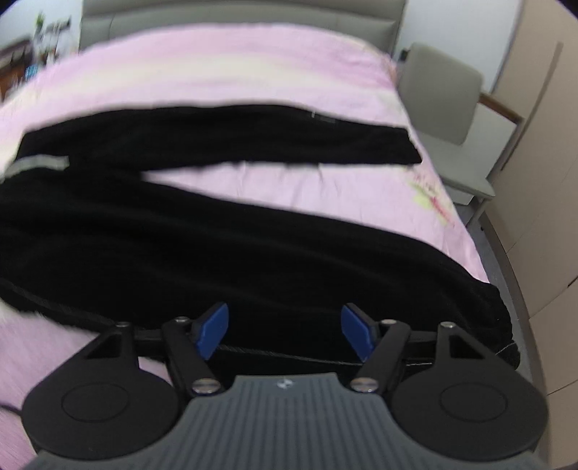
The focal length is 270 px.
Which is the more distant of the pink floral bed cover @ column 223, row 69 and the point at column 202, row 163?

The pink floral bed cover @ column 223, row 69 is further.

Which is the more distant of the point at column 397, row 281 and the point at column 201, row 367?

The point at column 397, row 281 is further.

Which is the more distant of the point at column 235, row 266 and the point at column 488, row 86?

The point at column 488, row 86 is further.

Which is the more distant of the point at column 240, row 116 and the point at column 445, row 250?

The point at column 240, row 116 is further.

